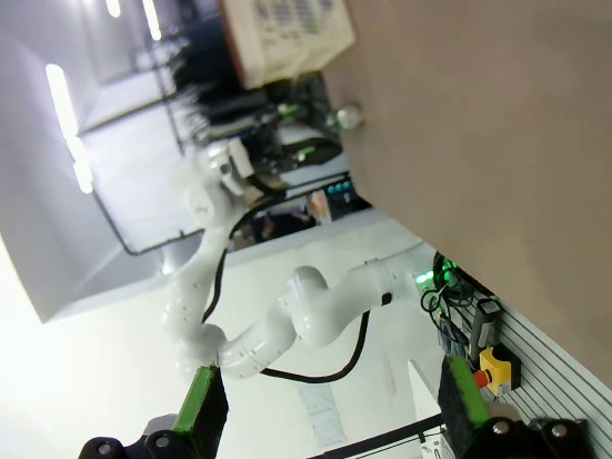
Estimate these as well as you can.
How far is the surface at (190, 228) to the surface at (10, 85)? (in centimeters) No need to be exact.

Approximately 147 cm.

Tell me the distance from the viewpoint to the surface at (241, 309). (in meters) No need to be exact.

It's about 1.68 m away.

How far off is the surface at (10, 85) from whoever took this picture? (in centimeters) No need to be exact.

Roughly 191 cm from the viewpoint.

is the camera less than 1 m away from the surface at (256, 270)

No.

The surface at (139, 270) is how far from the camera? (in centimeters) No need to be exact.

Roughly 214 cm from the viewpoint.

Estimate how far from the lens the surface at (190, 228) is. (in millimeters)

That's 2099 mm.

